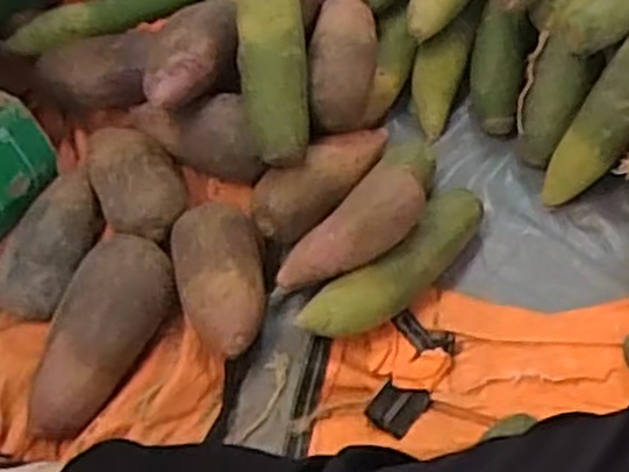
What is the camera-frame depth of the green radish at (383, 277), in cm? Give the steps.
Opposite edges: (317, 336), (481, 201)
Real size across the line of sight ≈ 18.6 cm
Apparent size = √((481 - 317)² + (336 - 201)²) = 212 px
Focal length ≈ 820 px
Distance from the camera = focal length × real size / apparent size = 820 × 18.6 / 212 = 71.9 cm
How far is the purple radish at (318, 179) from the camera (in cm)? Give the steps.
Opposite edges: (262, 234), (384, 128)
Real size across the line of sight ≈ 14.9 cm
Apparent size = √((384 - 262)² + (234 - 128)²) = 162 px
Distance from the camera = focal length × real size / apparent size = 820 × 14.9 / 162 = 75.4 cm
